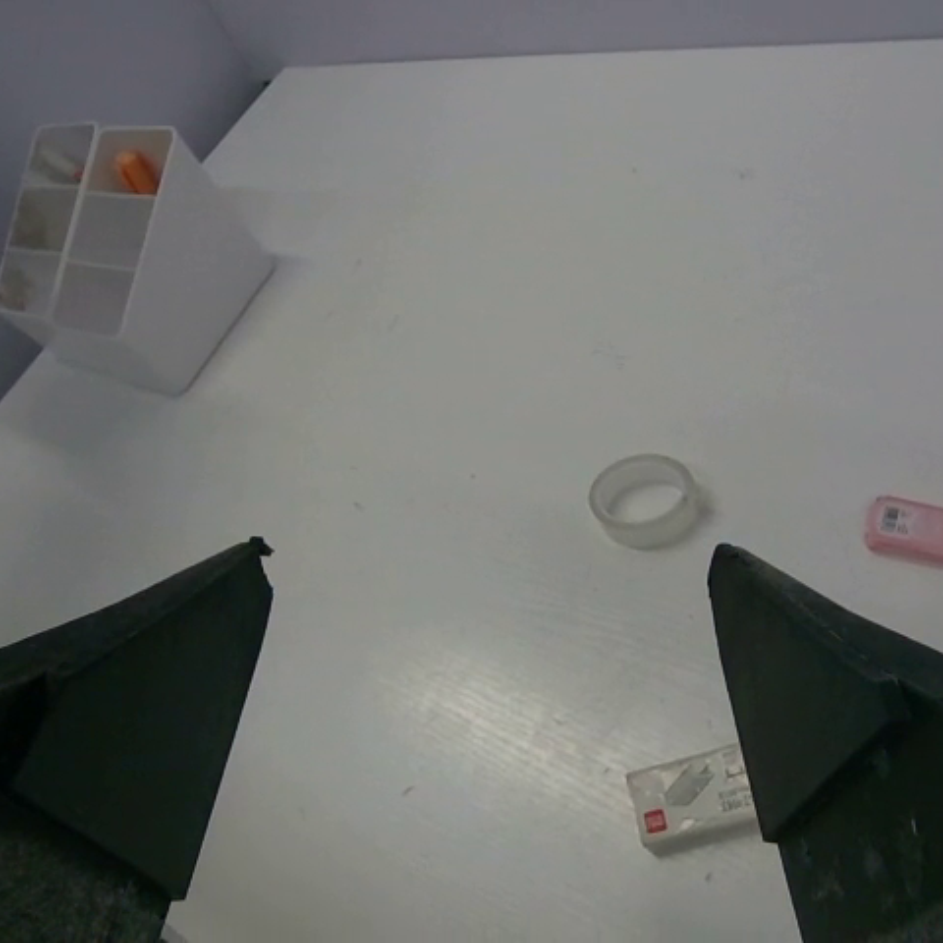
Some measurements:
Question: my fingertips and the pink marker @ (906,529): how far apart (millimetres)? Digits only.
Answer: 268

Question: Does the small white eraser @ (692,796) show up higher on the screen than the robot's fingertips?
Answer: no

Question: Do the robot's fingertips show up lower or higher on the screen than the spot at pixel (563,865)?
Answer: higher

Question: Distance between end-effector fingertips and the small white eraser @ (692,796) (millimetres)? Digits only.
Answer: 221

